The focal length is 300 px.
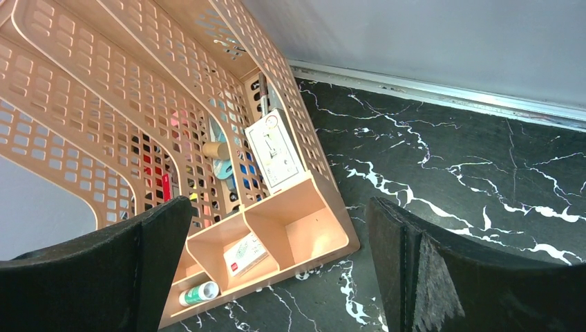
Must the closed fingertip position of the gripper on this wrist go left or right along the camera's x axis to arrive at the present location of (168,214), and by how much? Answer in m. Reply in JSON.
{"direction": "left", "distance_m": 0.044}

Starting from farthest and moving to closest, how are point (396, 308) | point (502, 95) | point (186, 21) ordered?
point (186, 21)
point (502, 95)
point (396, 308)

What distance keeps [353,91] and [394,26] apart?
3.99 inches

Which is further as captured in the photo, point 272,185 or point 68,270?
point 272,185

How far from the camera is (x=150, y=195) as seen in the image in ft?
1.436

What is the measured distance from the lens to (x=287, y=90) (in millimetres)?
373

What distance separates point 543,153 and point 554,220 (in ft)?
0.207

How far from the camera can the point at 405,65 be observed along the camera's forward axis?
0.365m

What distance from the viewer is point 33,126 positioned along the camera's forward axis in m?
0.404

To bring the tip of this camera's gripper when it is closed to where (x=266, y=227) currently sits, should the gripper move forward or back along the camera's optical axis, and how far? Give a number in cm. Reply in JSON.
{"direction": "forward", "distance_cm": 18.1}

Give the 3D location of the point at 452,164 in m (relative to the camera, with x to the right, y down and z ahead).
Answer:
(0.167, -0.004, 0.312)

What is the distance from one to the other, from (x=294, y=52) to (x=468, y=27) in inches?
10.16

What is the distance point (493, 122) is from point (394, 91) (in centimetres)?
11.3

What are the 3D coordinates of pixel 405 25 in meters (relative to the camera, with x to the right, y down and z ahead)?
(0.116, -0.148, 0.306)

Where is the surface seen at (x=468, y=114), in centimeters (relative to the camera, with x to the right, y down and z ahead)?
(18.9, -5.9, 32.2)

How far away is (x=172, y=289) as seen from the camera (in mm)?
359

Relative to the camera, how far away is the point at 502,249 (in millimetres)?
269

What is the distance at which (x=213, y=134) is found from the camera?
45.7 centimetres

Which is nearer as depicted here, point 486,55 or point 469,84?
point 486,55

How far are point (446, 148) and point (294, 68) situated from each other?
25.4cm

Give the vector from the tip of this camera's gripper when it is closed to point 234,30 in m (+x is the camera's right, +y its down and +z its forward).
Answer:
(-0.048, -0.151, 0.138)

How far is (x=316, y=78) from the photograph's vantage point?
0.438 meters

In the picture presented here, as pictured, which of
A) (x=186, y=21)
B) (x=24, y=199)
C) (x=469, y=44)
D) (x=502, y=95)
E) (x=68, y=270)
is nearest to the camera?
(x=68, y=270)

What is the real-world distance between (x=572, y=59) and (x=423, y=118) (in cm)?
13.1

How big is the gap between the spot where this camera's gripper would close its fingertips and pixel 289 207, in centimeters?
18.0

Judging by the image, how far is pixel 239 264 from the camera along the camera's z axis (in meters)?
0.342

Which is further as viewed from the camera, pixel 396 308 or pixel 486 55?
pixel 486 55
